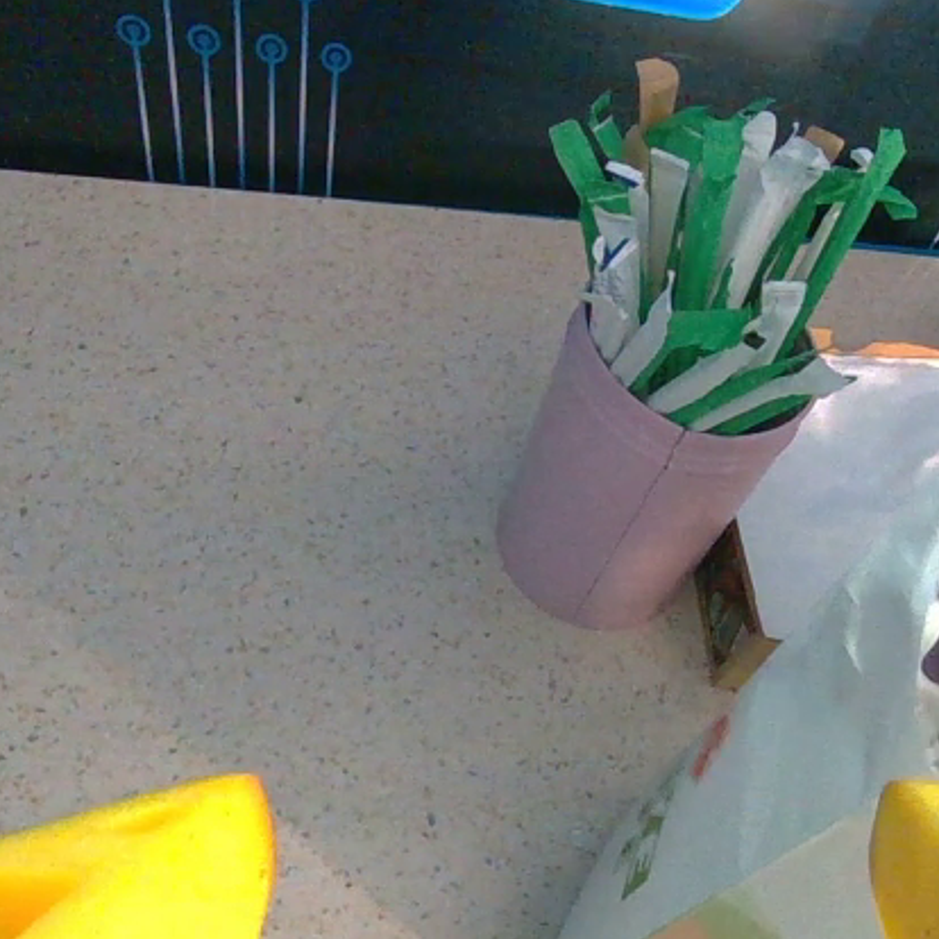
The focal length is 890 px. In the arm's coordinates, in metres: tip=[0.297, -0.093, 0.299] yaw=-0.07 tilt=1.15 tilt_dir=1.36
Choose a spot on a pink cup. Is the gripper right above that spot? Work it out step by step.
Pink cup: at (620, 497)
Where the gripper would land: below the picture
Offset right in the picture ≈ 0.072 m
Offset up in the picture ≈ 0.191 m
Picture right, in the arm's axes = (cos(yaw), sin(yaw)) = (cos(-0.07), sin(-0.07)) = (0.998, -0.070)
Picture up, in the arm's axes = (-sin(yaw), cos(yaw)) = (0.070, 0.998)
Move = offset right × picture right + offset up × picture up = 0.072 × (0.998, -0.070) + 0.191 × (0.070, 0.998) = (0.085, 0.186) m
Target = tip + move = (0.297, -0.093) + (0.085, 0.186) = (0.382, 0.093) m
Distance to move = √(0.085² + 0.186²) = 0.205 m
Lined up (within 0.02 m)? 0.205 ≥ 0.02, so no
